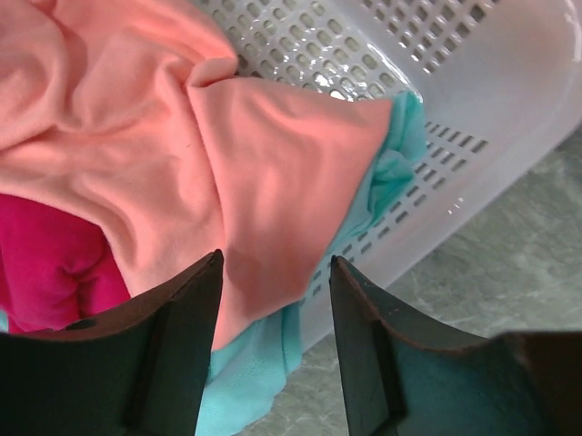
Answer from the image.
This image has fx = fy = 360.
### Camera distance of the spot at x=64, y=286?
about 140 millimeters

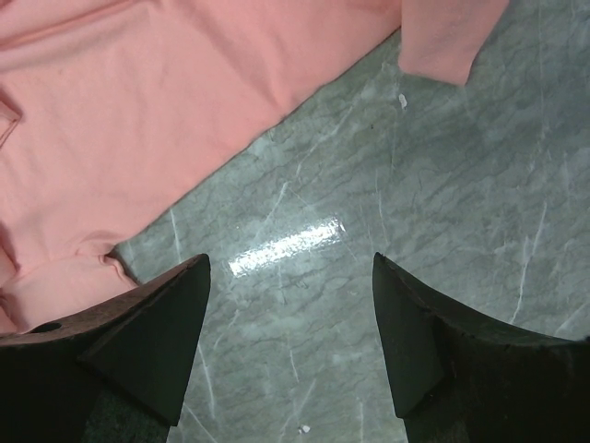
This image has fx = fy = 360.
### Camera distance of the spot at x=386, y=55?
about 194 millimeters

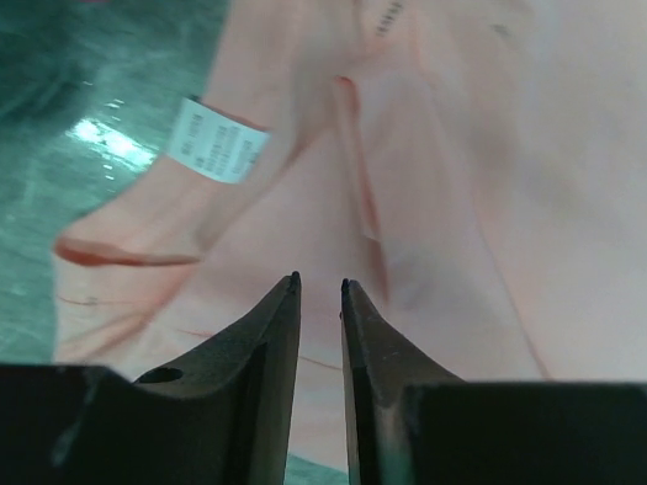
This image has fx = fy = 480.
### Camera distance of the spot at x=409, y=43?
about 189 millimeters

